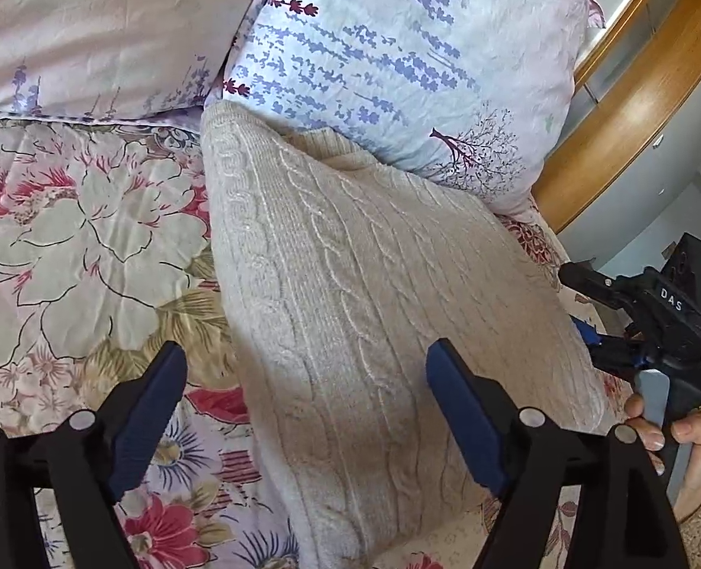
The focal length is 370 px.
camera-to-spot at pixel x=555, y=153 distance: 55 inches
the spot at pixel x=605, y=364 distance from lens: 11 inches
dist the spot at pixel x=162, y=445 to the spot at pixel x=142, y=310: 2 inches
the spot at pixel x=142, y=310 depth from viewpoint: 5 inches
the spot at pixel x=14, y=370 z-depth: 3 inches
